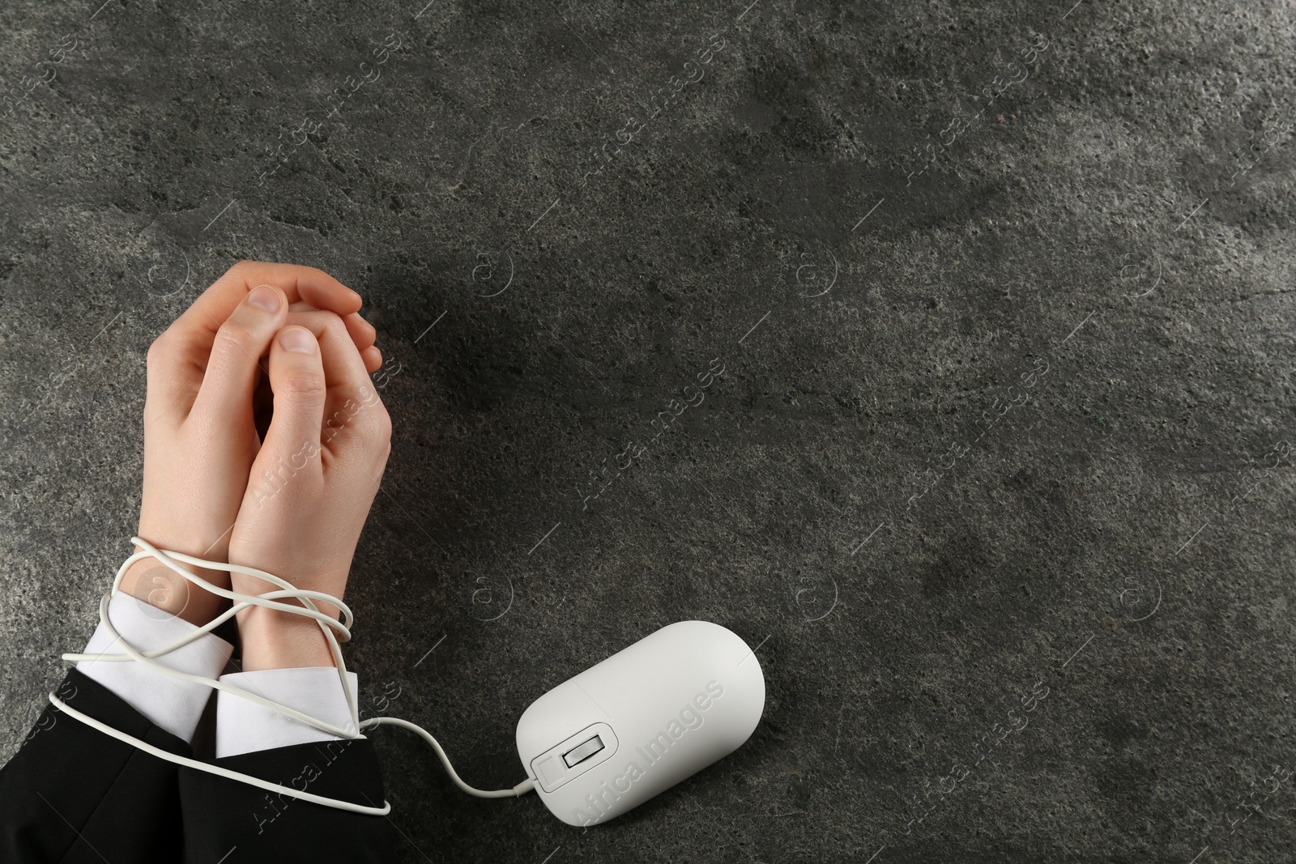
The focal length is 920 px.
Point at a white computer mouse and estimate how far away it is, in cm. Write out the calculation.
Position in the image: (641, 721)
Endpoints: (533, 779), (753, 657)
Span in pixels = √((753 − 533)² + (779 − 657)²) = 252 px
Actual span ≈ 10.5 cm
Depth = focal length × actual span / span in pixels = 920 × 10.5 / 252 = 38.3 cm
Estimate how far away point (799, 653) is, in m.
0.422
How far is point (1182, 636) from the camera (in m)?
0.419
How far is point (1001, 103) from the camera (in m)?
0.443
